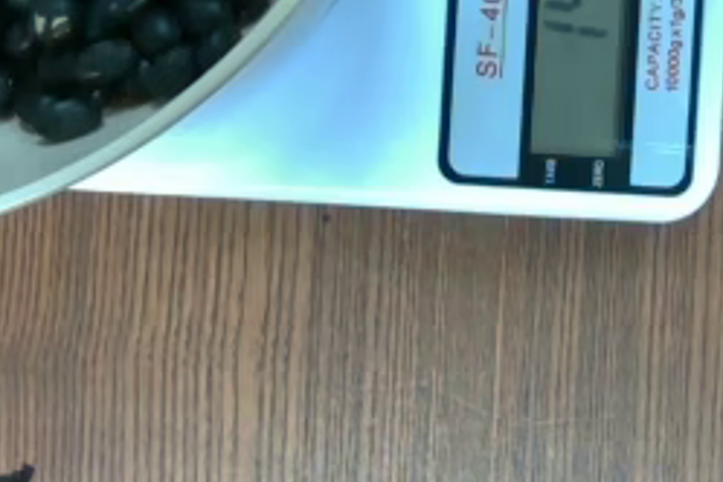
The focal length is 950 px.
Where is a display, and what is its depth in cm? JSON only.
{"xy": [576, 126], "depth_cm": 20.2}
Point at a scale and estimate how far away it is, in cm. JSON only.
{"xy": [497, 85], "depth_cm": 19.9}
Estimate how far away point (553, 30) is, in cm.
20.1
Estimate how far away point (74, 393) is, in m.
0.218
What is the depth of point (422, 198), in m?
0.198
